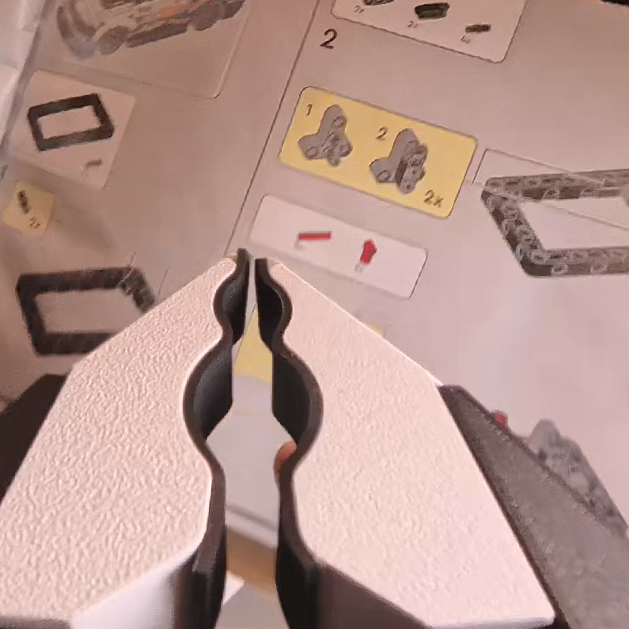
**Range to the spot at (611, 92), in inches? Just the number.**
7.5

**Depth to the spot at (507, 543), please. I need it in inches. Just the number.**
2.9

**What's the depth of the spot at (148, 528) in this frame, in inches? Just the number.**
2.8

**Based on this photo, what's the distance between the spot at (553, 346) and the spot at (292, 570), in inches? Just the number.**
5.5

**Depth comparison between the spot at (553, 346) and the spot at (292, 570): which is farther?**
spot at (553, 346)

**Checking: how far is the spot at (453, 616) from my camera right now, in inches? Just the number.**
2.6

